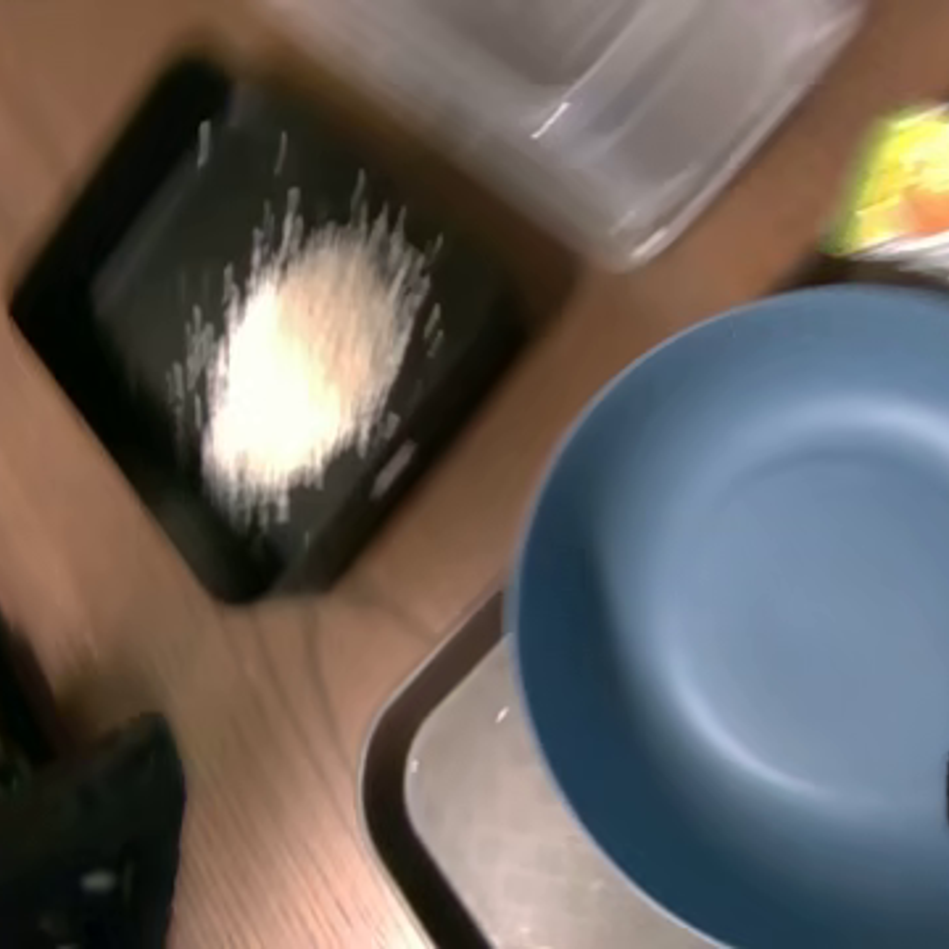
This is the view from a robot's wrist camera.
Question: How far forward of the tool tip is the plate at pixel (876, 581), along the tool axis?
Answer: 17.9 centimeters.

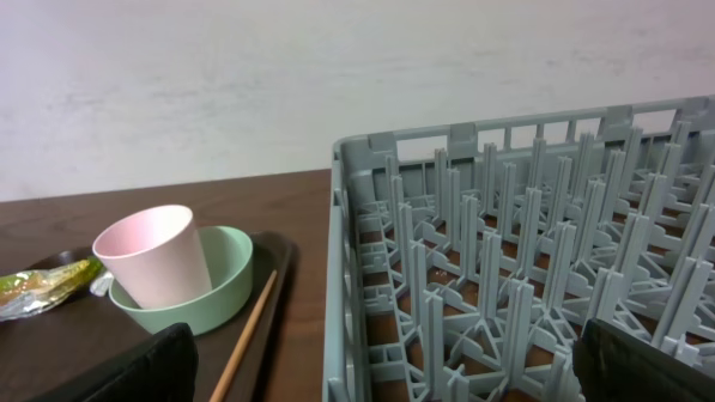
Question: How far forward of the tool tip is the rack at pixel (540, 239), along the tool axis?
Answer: 25.2 centimeters.

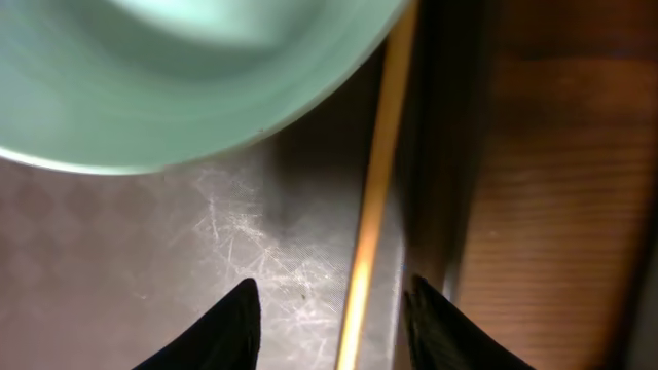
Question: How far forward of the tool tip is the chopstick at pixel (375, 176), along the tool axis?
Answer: 2.7 centimeters.

